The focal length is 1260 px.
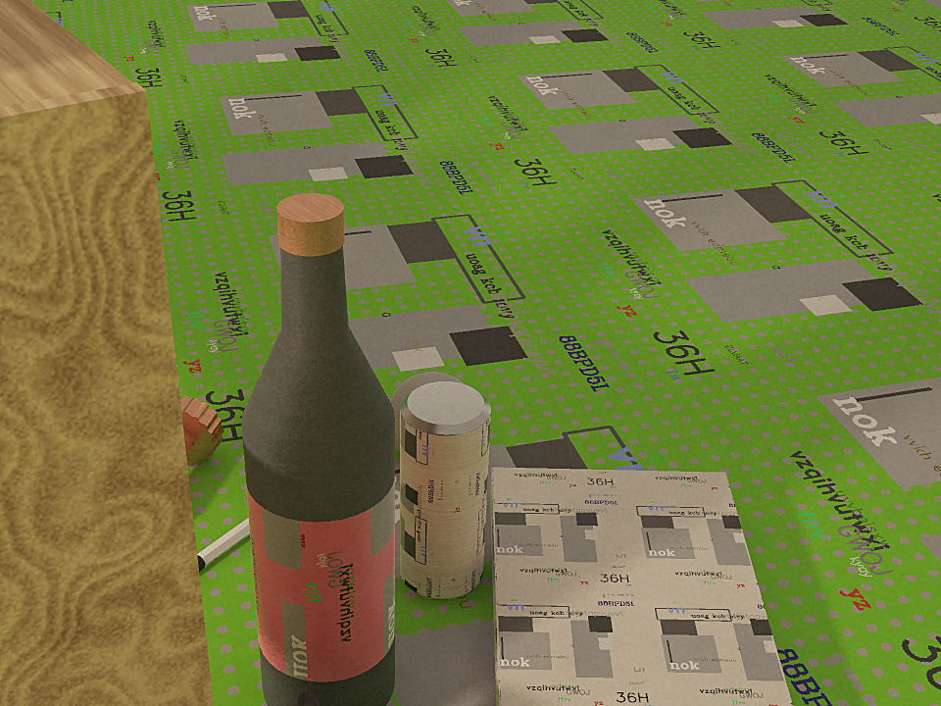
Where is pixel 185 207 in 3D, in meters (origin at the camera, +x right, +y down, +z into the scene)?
(-0.282, -0.144, 1.249)

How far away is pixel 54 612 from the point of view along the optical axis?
50.0cm

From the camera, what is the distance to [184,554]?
0.526 meters

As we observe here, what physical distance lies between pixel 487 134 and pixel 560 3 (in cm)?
53.0

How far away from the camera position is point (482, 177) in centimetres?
133.1

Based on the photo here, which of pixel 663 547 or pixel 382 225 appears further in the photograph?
pixel 382 225

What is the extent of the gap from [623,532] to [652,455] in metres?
0.129

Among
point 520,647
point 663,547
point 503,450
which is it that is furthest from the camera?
point 503,450

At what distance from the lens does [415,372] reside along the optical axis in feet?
3.306

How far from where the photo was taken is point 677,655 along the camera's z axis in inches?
28.18

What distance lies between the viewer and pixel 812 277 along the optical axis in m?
1.166

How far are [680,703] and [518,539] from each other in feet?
0.516

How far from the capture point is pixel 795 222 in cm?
126.4

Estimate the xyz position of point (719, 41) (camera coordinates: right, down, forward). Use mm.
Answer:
(345, -431, 1743)

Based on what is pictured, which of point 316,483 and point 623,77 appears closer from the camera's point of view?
point 316,483

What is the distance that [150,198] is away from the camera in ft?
1.447

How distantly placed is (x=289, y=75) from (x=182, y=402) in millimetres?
797
